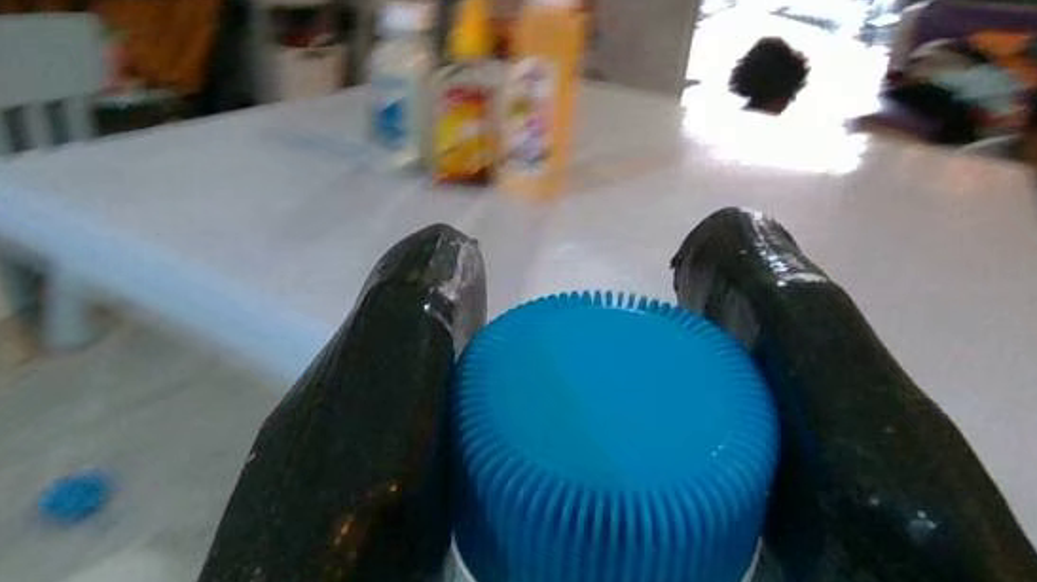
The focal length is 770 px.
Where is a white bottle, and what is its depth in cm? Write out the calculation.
Position in the image: (402, 55)
Endpoints: (402, 2), (402, 165)
Apparent span = 165 − 2 = 163 px
Actual span ≈ 13.1 cm
Depth = focal length × actual span ÷ apparent span = 770 × 13.1 ÷ 163 = 61.9 cm
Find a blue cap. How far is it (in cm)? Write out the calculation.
Position in the image: (618, 435)
Endpoints: (457, 469), (774, 469)
Apparent span = 774 − 457 = 317 px
Actual span ≈ 2.6 cm
Depth = focal length × actual span ÷ apparent span = 770 × 2.6 ÷ 317 = 6.3 cm
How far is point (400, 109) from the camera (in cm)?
61.3
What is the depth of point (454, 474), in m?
0.065
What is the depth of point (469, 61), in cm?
58.7
